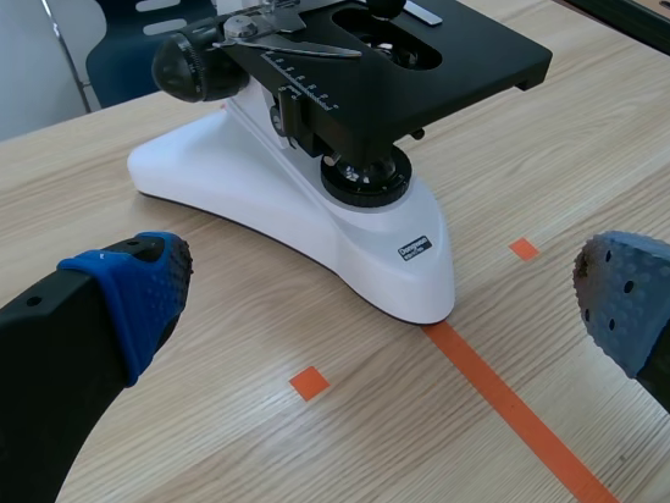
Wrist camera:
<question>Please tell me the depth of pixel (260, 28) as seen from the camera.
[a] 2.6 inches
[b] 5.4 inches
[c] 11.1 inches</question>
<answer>c</answer>
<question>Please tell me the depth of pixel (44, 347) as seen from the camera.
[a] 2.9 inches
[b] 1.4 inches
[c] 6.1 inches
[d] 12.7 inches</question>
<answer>a</answer>
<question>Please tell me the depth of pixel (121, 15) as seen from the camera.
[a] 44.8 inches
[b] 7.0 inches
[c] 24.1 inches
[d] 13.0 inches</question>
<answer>a</answer>
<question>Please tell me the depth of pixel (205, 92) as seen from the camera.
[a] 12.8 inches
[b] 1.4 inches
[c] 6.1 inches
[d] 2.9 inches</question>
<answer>a</answer>
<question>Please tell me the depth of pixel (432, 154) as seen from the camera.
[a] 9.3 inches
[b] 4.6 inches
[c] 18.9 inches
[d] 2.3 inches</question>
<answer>c</answer>
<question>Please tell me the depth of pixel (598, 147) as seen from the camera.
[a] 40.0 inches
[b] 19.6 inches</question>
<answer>b</answer>
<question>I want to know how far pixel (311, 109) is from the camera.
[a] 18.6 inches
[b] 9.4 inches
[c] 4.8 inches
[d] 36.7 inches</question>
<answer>b</answer>
